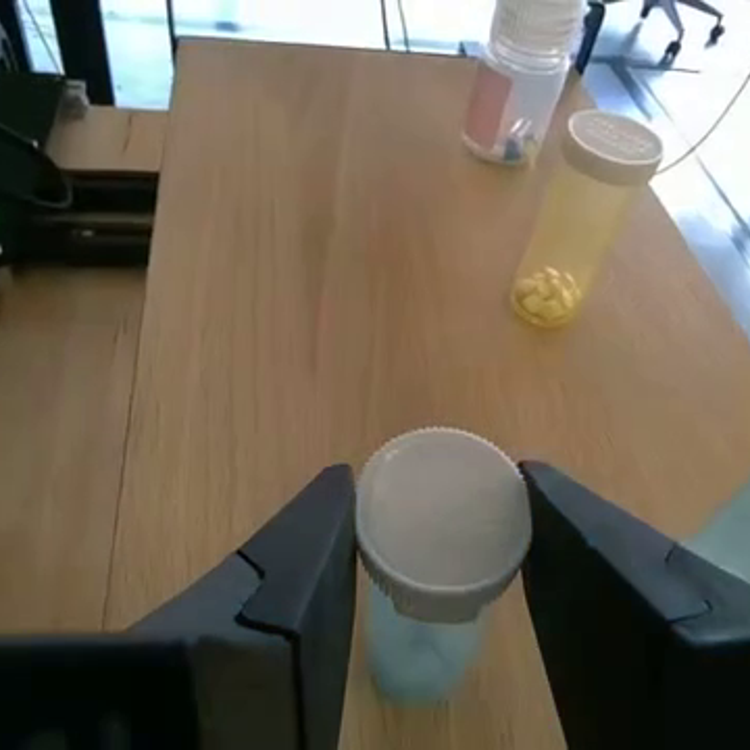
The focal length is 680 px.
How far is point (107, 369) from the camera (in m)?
0.36
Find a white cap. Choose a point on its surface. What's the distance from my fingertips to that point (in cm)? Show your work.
Where the fingertips would meet: pixel (444, 489), depth ≈ 10.9 cm
White cap: pixel (440, 490), depth ≈ 9.7 cm
Ahead = object depth - fingertip depth = 9.7 - 10.9 = -1.2 cm
Right of the fingertips ≈ -0.2 cm
Down from the fingertips ≈ -0.2 cm
Total distance = √(ahead² + right² + down²) = √((-1.2)² + (-0.2)² + (-0.2)²) = 1.2 cm
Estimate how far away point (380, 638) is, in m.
0.13
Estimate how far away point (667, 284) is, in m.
0.23
